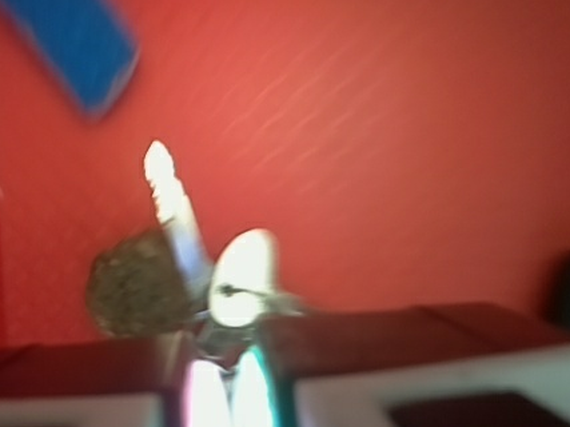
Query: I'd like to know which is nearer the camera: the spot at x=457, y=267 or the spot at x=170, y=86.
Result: The spot at x=170, y=86.
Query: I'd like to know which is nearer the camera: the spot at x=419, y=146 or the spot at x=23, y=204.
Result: The spot at x=23, y=204.
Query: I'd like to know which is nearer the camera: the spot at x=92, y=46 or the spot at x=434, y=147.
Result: The spot at x=92, y=46.
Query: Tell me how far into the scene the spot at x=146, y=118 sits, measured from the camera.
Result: About 5.6 inches.
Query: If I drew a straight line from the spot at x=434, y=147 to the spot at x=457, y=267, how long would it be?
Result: About 1.8 inches.
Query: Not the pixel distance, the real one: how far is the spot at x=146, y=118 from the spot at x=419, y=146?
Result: About 3.8 inches.
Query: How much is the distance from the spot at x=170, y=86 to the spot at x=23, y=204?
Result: About 2.5 inches.
